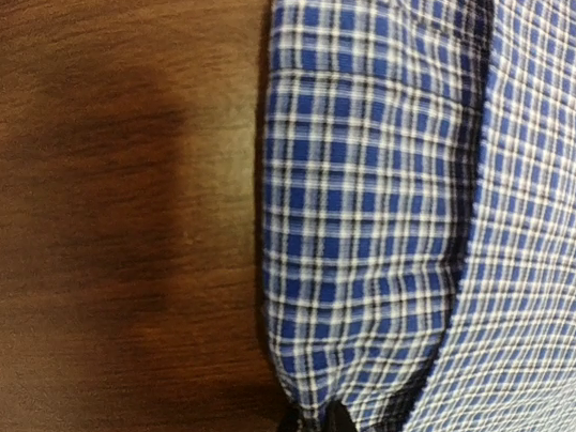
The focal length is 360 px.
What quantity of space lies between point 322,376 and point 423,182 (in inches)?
1.90

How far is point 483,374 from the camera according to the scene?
0.090m

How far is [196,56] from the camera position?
0.070 meters

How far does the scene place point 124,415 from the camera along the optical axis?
0.078 metres

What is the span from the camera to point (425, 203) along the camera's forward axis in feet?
0.247

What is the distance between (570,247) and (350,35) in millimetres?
92

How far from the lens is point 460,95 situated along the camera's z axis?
7.4cm

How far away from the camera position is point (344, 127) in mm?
67

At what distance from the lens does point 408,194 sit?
7.3 centimetres

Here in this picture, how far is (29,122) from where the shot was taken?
0.063 meters

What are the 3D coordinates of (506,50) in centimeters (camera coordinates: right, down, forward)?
(5.3, -4.2, 7.2)

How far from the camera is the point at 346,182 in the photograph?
0.227ft

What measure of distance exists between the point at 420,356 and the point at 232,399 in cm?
4.9

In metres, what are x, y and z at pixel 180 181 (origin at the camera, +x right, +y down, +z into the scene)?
(-0.023, -0.007, 0.074)

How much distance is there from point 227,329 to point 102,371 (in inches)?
1.34

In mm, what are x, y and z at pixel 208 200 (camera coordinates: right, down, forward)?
(-17, -3, 76)

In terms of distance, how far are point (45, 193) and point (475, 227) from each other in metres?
0.098

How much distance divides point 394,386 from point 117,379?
7.0cm
